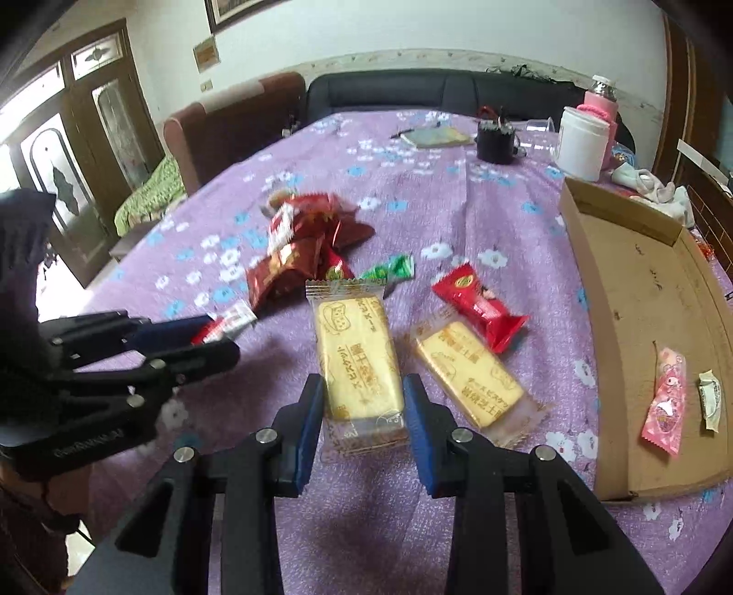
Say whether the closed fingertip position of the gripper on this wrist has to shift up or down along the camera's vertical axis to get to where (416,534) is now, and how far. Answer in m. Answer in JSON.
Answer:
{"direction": "down", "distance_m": 0.072}

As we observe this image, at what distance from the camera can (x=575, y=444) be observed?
11.1cm

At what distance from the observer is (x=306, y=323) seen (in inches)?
7.61

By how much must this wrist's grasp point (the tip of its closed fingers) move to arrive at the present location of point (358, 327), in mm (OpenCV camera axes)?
(-4, -27, 8)

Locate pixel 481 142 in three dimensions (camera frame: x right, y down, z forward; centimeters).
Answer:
(17.2, -24.3, 33.5)

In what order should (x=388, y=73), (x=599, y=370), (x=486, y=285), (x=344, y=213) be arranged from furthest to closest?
(x=388, y=73) > (x=344, y=213) > (x=486, y=285) > (x=599, y=370)

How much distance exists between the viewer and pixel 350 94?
4.042ft

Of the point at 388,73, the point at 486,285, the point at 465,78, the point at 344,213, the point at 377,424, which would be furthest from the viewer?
the point at 388,73

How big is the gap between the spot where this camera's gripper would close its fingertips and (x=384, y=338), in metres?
0.024

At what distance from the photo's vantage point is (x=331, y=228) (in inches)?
8.91

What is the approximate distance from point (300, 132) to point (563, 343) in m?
0.629

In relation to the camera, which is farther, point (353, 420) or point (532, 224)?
point (532, 224)

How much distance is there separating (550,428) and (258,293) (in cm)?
21.2

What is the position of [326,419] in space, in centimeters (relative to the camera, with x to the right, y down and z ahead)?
(-1.6, 4.7, 11.1)

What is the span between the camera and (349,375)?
0.122 m

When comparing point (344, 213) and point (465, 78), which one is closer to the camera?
point (344, 213)

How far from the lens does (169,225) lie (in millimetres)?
331

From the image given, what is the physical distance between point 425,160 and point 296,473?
404 mm

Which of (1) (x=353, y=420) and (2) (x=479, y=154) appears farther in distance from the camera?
(2) (x=479, y=154)

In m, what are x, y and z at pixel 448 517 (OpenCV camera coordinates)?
(0.041, 0.102, 0.104)

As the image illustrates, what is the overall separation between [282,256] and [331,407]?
0.125 meters

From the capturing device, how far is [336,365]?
12.5 centimetres

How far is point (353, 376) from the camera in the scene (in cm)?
12.2

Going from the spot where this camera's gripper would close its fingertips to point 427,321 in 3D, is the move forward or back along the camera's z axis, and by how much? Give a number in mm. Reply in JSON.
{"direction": "forward", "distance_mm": 46}

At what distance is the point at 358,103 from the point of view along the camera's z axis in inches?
49.29

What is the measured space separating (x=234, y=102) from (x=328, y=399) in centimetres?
157.5

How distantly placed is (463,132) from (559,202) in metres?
0.276
